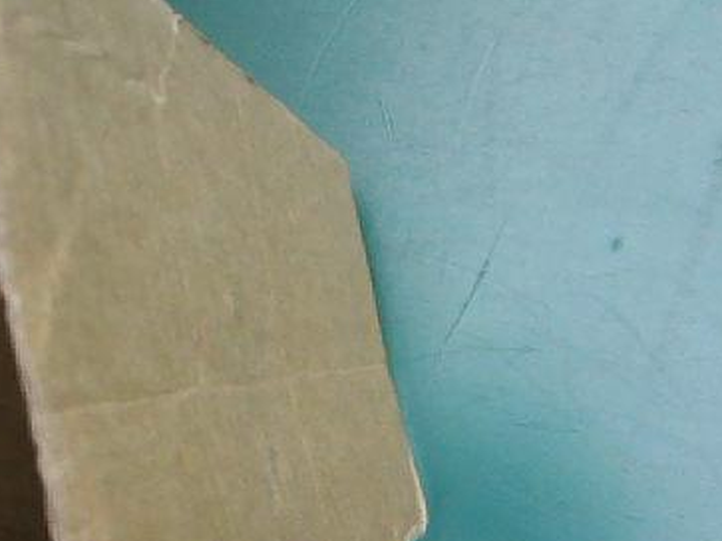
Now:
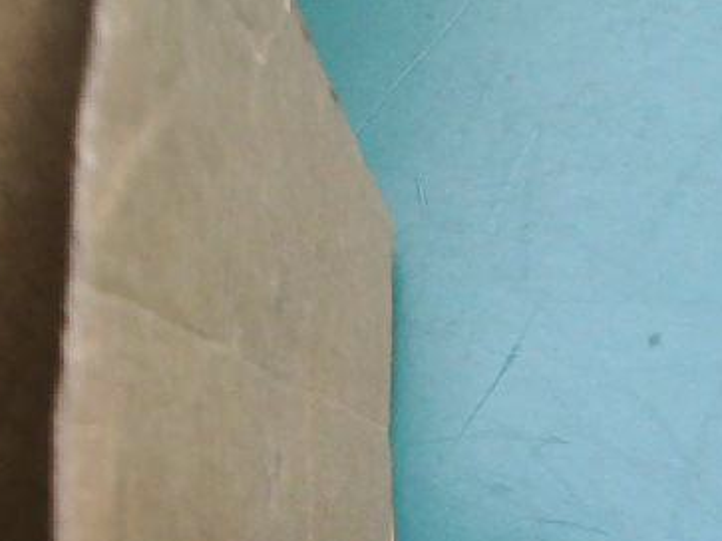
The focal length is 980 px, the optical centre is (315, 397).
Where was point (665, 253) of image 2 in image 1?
[624, 157]
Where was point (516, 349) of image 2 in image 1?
[486, 264]
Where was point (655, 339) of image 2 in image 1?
[617, 242]
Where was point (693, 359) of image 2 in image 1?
[654, 259]
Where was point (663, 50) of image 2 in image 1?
out of view
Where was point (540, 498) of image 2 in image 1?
[517, 403]
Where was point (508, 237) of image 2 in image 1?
[472, 154]
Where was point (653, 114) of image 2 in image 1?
[607, 13]
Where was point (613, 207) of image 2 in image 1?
[572, 115]
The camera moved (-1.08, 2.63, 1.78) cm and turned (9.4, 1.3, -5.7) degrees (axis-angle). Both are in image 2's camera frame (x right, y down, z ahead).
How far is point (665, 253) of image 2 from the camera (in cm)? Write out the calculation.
In image 1: (624, 157)
Lens distortion: small
Without the rotation = (624, 157) rotated by (-9.4, -1.3, 5.7) degrees = (607, 353)
Disparity in y = 353 - 253 = 100 px
Pixels from centre = 353 - 397 = -44 px
Depth = (focal length * move down - pixels from centre * move ahead) / disparity = (980 * 2.63 - (-44) * 1.78) / 100 = (2577.4 - (-78.32)) / 100 = 2655.72 / 100 = 26.6 cm
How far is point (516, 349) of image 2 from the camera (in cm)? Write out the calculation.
In image 1: (486, 264)
Lens distortion: small
Without the rotation = (486, 264) rotated by (-9.4, -1.3, 5.7) degrees = (466, 442)
Disparity in y = 442 - 349 = 93 px
Pixels from centre = 442 - 397 = 45 px
Depth = (focal length * move down - pixels from centre * move ahead) / disparity = (980 * 2.63 - 45 * 1.78) / 93 = (2577.4 - 80.1) / 93 = 2497.3 / 93 = 26.9 cm
